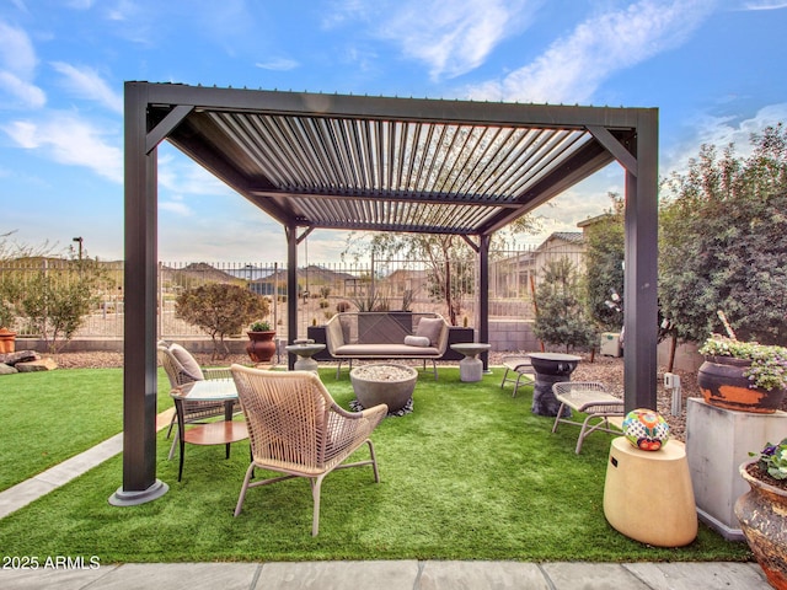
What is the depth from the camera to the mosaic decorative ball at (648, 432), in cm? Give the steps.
Edge pixels: (621, 430), (669, 430)
Real span across the line of sight ≈ 27.3 cm
Span in the image = 669 - 621 = 48 px
Focal length ≈ 380 px
Depth = focal length * real span / span in the image = 380 * 27.3 / 48 = 216.1 cm
